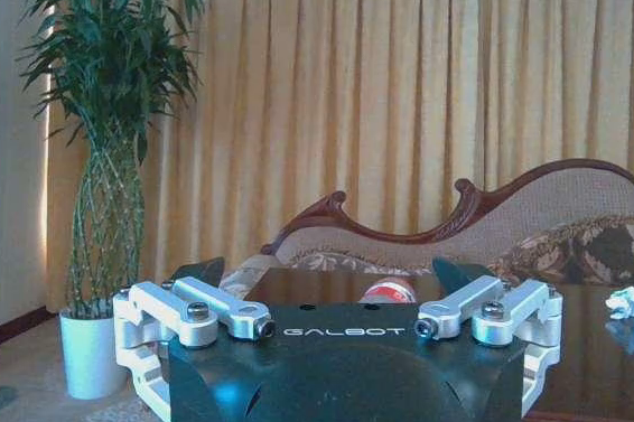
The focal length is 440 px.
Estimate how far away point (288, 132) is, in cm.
255.7
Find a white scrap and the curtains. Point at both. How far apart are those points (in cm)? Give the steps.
White scrap: pixel (625, 303), depth: about 61.7 cm
Curtains: pixel (397, 80), depth: about 249.8 cm
Difference in the image plane: about 67.5 cm
Depth difference = 249.8 - 61.7 = 188.1 cm
Total distance = sqrt(difference in the image plane^2 + depth difference^2) = sqrt(67.5^2 + 188.1^2) = 199.8 cm
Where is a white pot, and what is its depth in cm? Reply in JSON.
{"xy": [93, 357], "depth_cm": 182.6}
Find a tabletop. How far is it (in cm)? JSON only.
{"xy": [597, 355], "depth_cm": 49.3}
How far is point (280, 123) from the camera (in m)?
2.561
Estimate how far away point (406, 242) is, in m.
1.956
